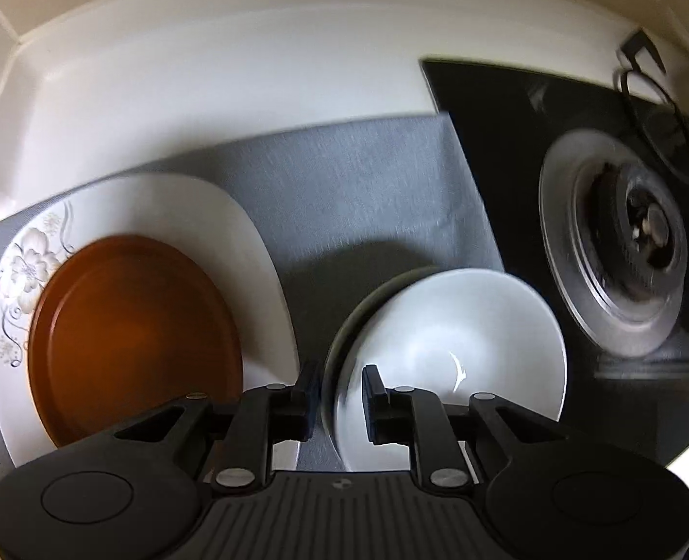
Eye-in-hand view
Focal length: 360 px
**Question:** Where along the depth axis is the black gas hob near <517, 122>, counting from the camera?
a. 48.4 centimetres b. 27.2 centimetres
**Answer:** b.

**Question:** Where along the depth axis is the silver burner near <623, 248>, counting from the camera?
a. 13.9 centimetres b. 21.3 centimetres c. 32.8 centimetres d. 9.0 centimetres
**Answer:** b.

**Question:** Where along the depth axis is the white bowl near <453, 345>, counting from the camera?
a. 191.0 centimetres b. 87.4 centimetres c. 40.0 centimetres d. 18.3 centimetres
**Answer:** d.

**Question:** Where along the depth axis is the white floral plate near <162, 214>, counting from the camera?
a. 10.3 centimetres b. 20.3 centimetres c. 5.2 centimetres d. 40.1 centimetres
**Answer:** b.

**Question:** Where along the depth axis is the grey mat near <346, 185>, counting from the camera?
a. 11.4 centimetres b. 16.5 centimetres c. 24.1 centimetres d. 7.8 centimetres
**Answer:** c.

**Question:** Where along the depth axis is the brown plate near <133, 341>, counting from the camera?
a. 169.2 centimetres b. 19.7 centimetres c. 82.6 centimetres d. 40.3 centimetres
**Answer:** b.

